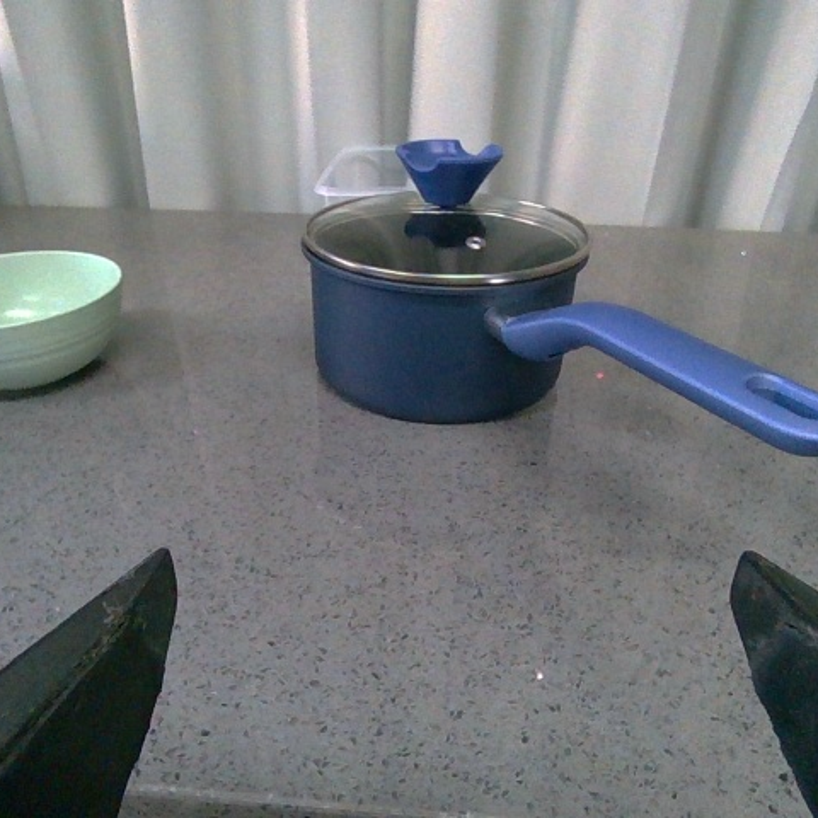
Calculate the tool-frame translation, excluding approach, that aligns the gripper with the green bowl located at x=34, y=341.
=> Left by 20.7 cm, then down by 8.4 cm
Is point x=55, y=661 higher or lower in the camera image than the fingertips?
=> Lower
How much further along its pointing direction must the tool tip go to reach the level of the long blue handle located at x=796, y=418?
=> Approximately 11.1 cm
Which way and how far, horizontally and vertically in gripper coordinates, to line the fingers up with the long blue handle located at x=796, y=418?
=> Right by 12.3 cm, then down by 3.9 cm
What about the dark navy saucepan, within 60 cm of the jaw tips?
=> Yep
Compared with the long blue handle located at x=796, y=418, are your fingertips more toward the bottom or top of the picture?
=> Bottom
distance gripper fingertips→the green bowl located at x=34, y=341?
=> Approximately 35.4 cm
